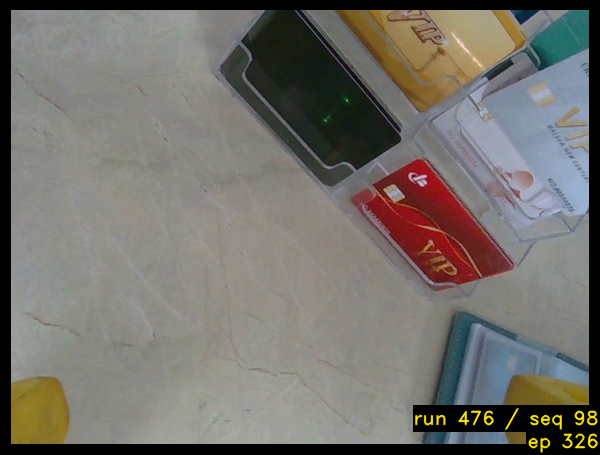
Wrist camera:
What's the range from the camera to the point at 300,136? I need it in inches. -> 9.7
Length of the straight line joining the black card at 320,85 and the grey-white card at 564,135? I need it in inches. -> 4.9
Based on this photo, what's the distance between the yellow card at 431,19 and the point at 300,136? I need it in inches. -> 3.4
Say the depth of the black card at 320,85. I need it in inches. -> 8.9
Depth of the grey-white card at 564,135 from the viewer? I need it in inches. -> 8.8
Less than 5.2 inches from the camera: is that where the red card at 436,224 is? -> Nope.
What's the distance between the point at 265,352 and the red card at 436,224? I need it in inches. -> 4.8
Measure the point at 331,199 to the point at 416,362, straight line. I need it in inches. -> 4.7
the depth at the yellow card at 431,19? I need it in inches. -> 8.4
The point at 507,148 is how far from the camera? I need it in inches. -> 9.3
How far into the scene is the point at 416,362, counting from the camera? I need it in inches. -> 11.0
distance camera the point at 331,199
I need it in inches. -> 10.4
